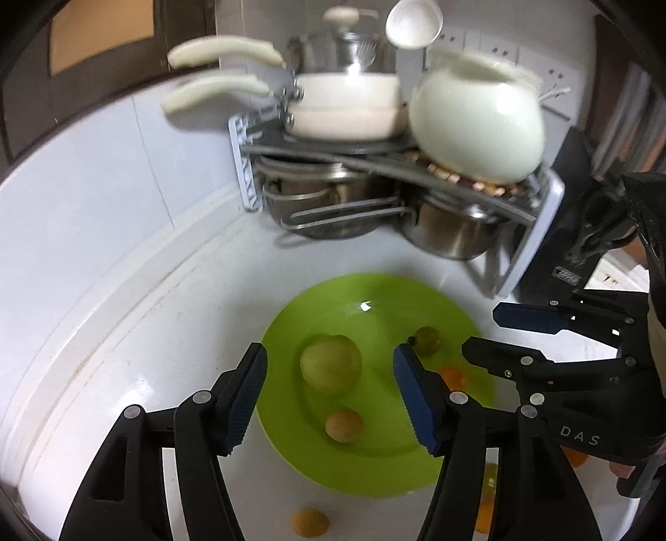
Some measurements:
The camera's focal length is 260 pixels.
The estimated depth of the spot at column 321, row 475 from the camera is 14.9 centimetres.
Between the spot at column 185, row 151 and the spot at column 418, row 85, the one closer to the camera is the spot at column 418, row 85.
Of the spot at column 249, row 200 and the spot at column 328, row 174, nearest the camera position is the spot at column 328, row 174.
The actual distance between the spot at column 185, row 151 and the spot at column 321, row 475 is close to 38.9 centimetres.
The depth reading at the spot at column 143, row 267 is 27.2 centimetres.
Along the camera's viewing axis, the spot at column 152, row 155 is 23.2 centimetres out.
